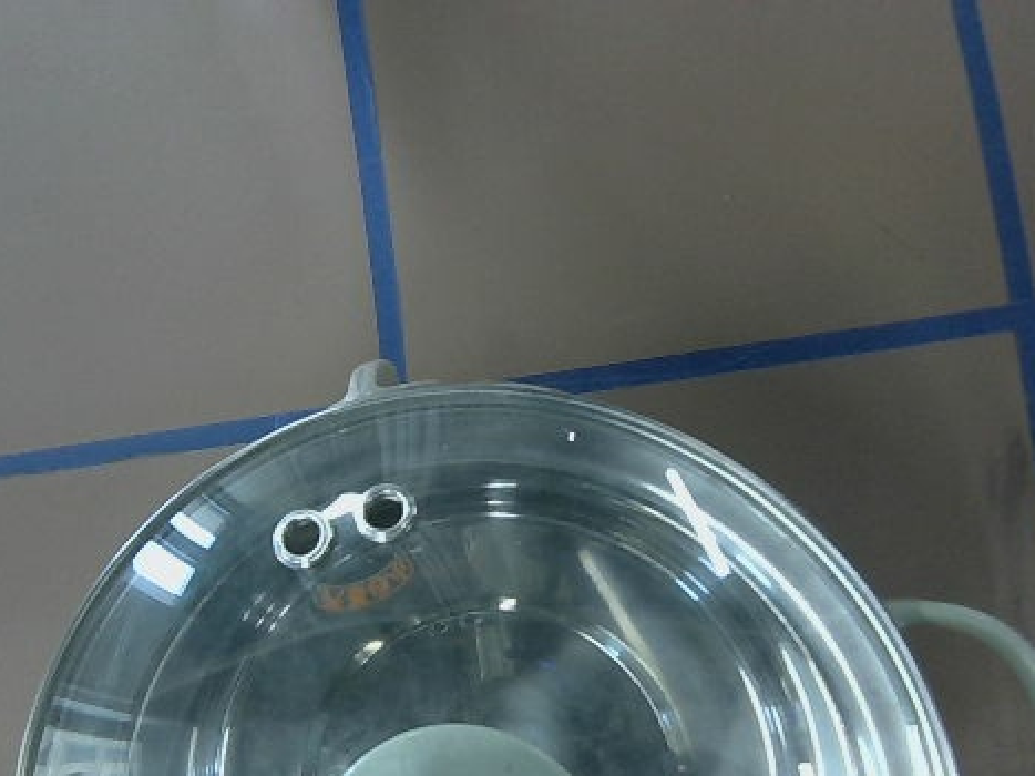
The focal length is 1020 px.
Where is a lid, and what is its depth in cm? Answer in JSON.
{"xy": [477, 741], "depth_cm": 22.9}
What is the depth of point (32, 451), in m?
0.42
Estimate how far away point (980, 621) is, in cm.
26.2
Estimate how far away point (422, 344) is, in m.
0.41
